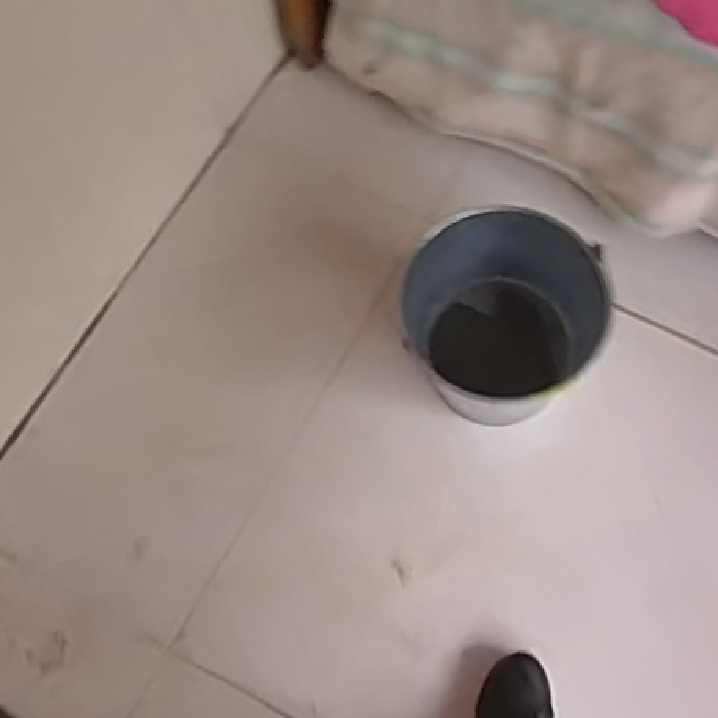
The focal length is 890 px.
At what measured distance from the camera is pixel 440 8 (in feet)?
4.37

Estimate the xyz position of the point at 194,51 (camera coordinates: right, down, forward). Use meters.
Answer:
(-0.241, -0.460, 1.374)

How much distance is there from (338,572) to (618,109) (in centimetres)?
80.0

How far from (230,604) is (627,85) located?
3.110ft

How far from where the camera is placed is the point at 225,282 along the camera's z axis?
1.51 meters

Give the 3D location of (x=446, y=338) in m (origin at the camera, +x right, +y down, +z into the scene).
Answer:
(0.138, -0.031, 1.359)

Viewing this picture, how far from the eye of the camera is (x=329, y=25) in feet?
5.02

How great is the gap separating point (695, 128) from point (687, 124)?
1.2cm

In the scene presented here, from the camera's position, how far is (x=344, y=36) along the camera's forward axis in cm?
151.4

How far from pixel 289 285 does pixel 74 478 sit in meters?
0.45

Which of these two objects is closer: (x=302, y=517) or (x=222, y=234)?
(x=302, y=517)

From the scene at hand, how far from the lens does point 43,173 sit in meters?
1.31

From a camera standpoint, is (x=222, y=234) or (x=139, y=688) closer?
(x=139, y=688)

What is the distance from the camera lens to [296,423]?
4.642ft

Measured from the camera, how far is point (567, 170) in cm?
146.6

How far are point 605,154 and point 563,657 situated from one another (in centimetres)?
76.7

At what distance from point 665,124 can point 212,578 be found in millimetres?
933

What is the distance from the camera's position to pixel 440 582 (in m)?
1.31

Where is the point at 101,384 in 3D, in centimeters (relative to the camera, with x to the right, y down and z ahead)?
(-39.9, 4.0, 145.4)

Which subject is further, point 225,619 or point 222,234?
point 222,234

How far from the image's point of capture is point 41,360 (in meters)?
1.42
